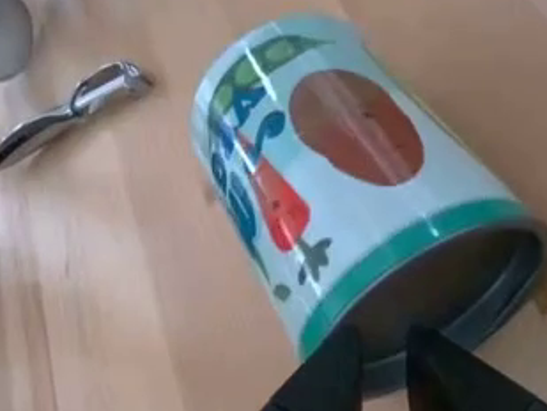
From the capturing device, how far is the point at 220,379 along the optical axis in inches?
8.58

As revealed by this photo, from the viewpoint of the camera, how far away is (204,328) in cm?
23.1

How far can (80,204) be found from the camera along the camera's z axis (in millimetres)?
331

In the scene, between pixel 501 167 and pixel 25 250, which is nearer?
pixel 501 167

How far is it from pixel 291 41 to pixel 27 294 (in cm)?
27.2

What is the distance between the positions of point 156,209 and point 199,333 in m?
0.070

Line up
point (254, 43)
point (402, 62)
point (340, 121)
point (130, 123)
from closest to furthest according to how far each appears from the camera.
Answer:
point (340, 121) < point (254, 43) < point (402, 62) < point (130, 123)

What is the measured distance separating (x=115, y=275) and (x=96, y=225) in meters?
0.037

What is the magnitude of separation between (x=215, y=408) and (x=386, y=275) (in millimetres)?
137

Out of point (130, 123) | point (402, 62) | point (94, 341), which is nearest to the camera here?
point (402, 62)

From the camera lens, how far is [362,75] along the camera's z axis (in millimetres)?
138

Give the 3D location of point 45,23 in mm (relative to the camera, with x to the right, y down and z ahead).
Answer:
(-156, -125, 429)

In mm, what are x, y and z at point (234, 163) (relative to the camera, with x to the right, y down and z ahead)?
(-9, -10, 141)

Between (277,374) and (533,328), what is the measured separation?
0.092 m

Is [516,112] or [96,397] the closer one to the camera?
[516,112]

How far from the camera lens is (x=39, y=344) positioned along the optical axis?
32.9 centimetres

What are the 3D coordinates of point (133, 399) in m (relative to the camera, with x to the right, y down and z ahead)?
(-0.061, 0.085, 0.254)

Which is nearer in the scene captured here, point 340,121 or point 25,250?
point 340,121

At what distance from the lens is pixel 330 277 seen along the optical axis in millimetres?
109

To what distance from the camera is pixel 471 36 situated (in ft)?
0.573

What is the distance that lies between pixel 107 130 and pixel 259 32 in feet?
0.639

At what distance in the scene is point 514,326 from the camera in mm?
142

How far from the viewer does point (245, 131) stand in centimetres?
14.0
